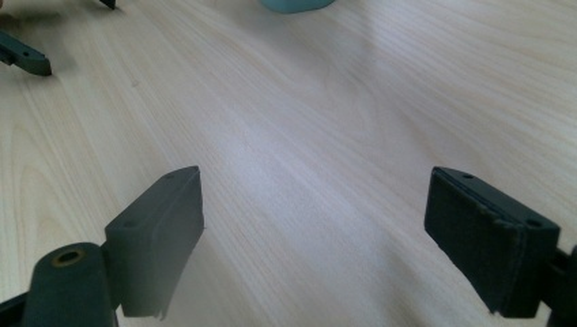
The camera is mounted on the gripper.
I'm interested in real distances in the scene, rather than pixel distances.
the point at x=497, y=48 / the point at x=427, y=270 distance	15 cm
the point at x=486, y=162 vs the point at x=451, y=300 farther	the point at x=486, y=162
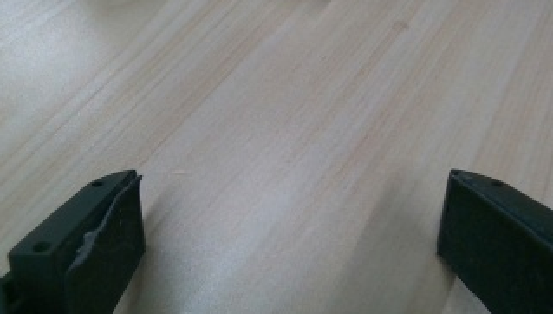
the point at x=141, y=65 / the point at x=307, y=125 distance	6 cm
